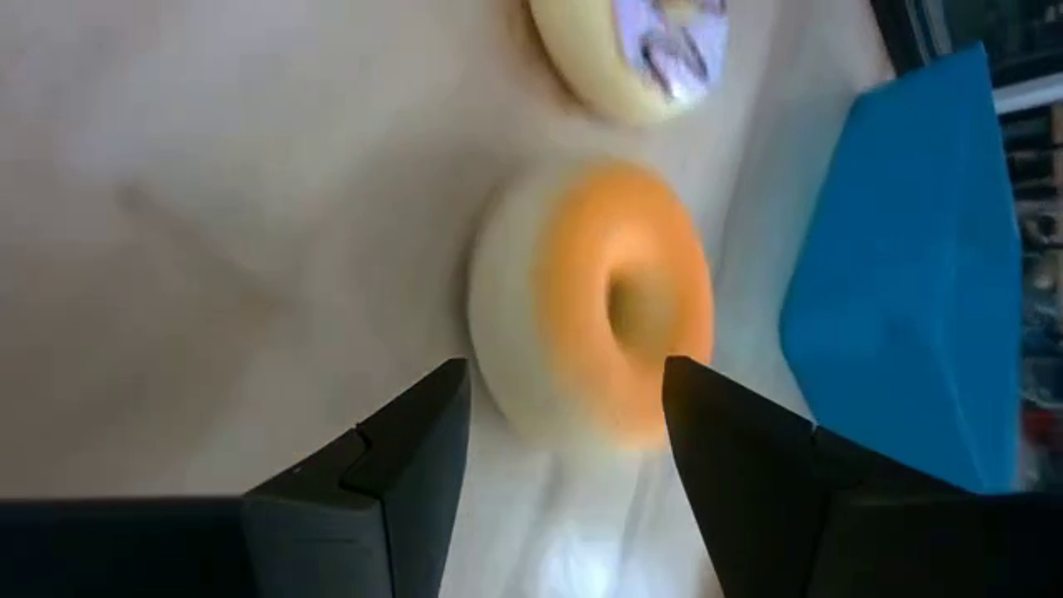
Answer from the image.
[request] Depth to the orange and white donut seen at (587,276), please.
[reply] 127 millimeters
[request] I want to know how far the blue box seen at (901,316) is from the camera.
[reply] 222 millimeters
